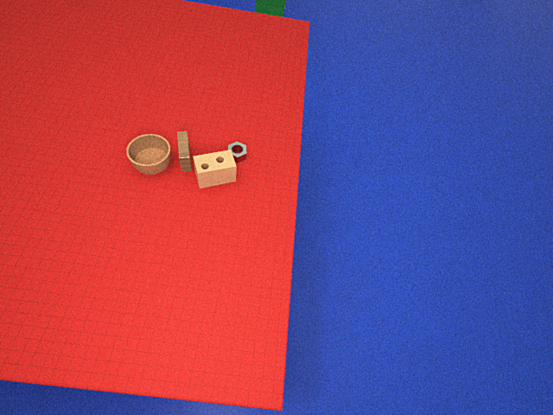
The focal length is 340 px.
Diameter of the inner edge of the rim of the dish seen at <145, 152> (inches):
3 inches
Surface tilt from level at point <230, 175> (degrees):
90°
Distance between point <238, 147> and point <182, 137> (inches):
5 inches
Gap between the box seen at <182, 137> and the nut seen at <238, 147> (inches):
3 inches
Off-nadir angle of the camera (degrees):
32°
